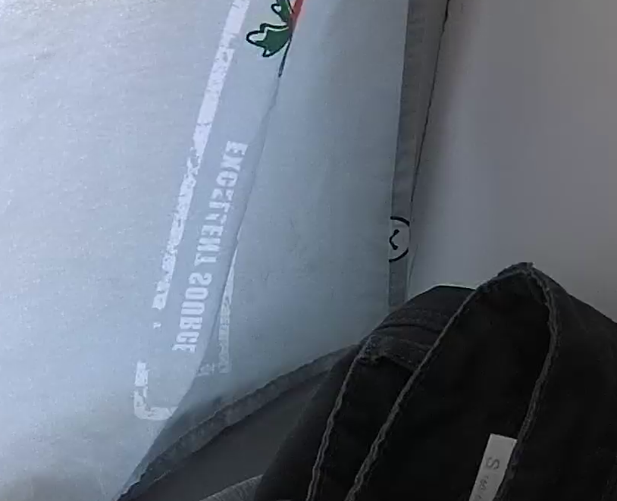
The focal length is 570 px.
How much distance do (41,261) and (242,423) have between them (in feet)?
0.462

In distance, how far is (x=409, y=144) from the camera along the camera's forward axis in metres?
0.312

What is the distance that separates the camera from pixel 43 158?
0.581 feet

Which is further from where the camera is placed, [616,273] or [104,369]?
[616,273]

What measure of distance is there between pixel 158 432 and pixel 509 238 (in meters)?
0.210

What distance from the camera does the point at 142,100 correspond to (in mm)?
193

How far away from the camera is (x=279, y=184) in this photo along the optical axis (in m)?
0.251

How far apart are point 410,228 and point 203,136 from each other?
16.4cm

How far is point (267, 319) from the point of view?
0.910 ft

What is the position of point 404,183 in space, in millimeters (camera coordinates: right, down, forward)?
(54, -40, 321)

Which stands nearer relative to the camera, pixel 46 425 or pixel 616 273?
pixel 46 425

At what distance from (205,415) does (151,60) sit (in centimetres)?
16.8

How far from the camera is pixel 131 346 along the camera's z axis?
0.741ft

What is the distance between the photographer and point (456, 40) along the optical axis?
0.294 meters

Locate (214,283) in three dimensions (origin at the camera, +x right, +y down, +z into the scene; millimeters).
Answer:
(-41, 14, 245)

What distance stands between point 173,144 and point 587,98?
0.195m

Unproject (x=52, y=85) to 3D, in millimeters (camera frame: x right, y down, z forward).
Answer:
(-84, -59, 170)

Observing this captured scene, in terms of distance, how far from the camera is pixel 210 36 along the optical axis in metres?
0.200

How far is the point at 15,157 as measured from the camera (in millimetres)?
171

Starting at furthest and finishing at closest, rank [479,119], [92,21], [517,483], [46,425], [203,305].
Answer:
[479,119] > [203,305] > [46,425] > [92,21] > [517,483]

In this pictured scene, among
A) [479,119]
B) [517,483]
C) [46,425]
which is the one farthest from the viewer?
[479,119]

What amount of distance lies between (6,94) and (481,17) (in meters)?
0.235
